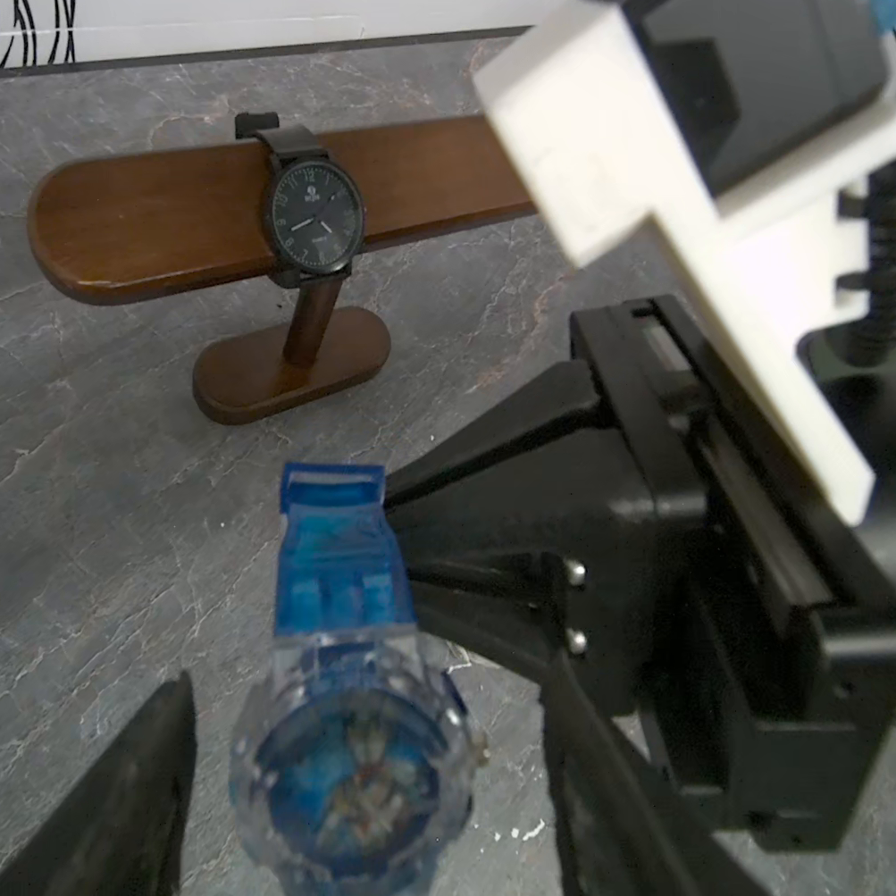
Estimate how far from the lens the dark brown wooden stand located at (141,228) is.
20.6 centimetres.
Longest side of the black watch located at (314,205) — how long?
5.7 centimetres.
Now determine: the translucent blue watch located at (355,737) or the black watch located at (314,205), which is farther from the camera?
The black watch.
